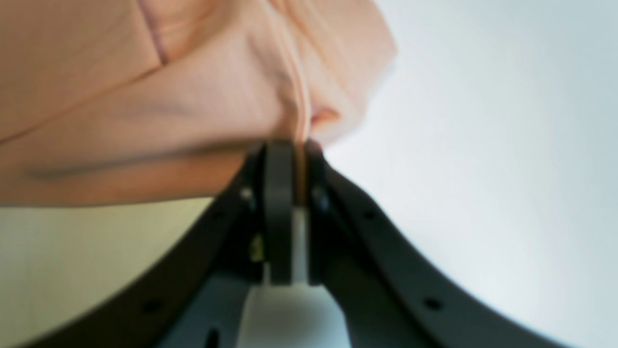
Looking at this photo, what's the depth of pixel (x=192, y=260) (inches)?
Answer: 2.6 inches
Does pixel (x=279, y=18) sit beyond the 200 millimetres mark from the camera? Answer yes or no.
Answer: No
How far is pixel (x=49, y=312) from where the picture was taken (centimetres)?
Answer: 11.4 centimetres
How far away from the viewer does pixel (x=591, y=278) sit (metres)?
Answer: 0.130 metres
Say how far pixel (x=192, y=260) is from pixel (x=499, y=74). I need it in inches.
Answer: 5.1 inches
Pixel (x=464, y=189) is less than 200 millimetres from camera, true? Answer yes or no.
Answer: Yes
